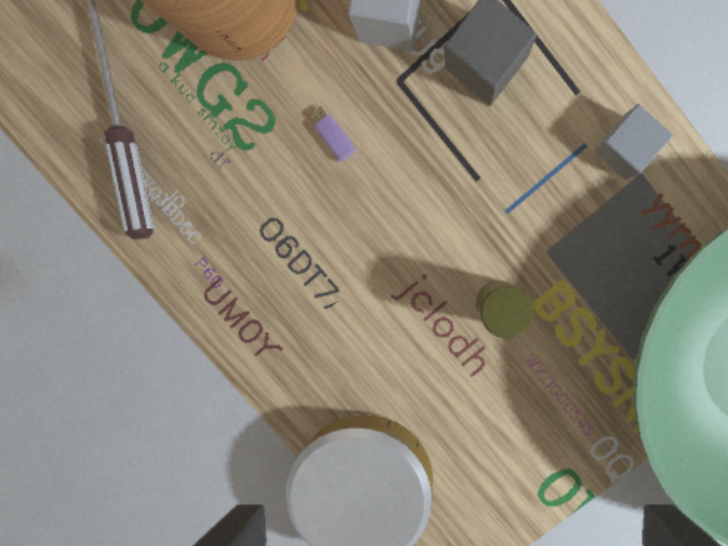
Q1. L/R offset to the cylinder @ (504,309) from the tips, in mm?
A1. 29 millimetres to the right

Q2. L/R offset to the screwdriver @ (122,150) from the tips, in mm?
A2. 182 millimetres to the left

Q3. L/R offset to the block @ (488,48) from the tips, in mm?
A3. 20 millimetres to the right

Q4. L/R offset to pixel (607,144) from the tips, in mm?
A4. 84 millimetres to the right

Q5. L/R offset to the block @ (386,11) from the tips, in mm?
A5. 30 millimetres to the left

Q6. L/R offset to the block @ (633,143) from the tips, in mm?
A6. 97 millimetres to the right

